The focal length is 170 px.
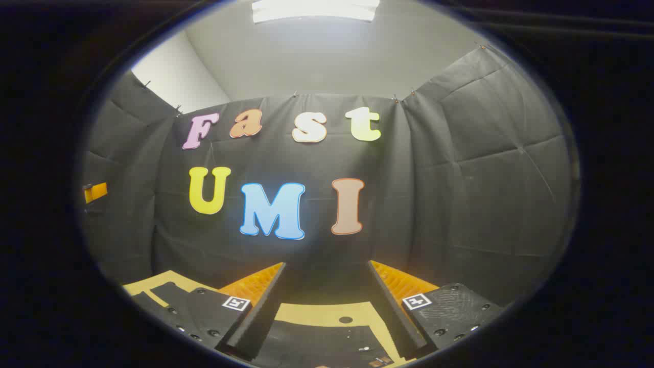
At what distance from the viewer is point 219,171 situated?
0.753 m

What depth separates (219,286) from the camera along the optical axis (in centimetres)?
63.7

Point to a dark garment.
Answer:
[317,345]
